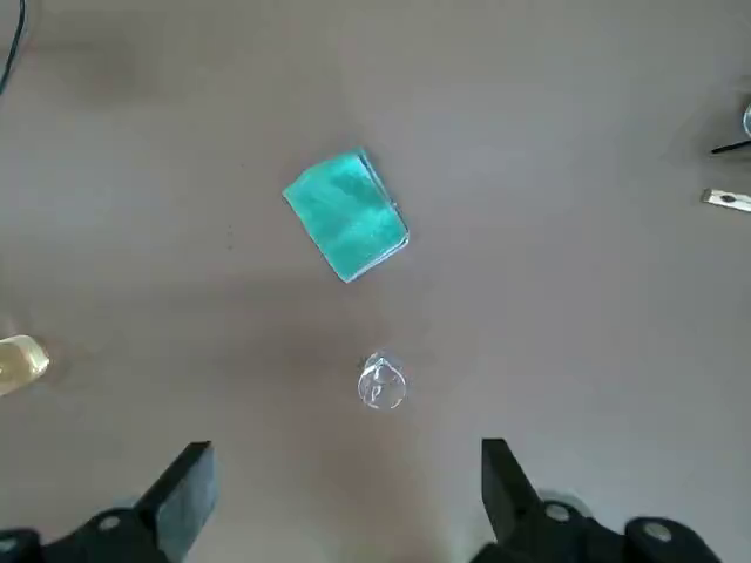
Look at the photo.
Query: Find the true width of the green cloth. Use cm.
Result: 11.3 cm
